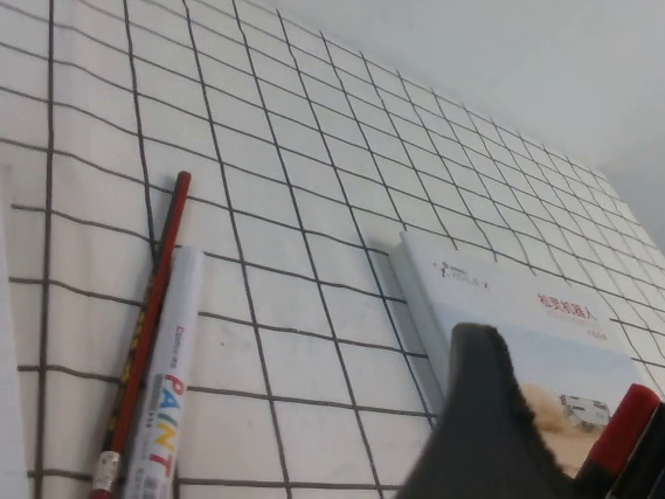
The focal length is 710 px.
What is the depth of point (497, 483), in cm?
6.7
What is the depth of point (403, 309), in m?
0.413
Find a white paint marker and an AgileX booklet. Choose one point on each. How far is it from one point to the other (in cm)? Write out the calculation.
White paint marker: pixel (159, 423), depth ≈ 24.3 cm
AgileX booklet: pixel (575, 373), depth ≈ 45.0 cm
Offset across the image ≈ 20.4 cm
Depth offset = 45.0 − 24.3 = 20.7 cm
Straight-line distance = √(offset across the image² + depth offset²) = √(20.4² + 20.7²) = 29.1 cm
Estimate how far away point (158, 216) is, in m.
0.340
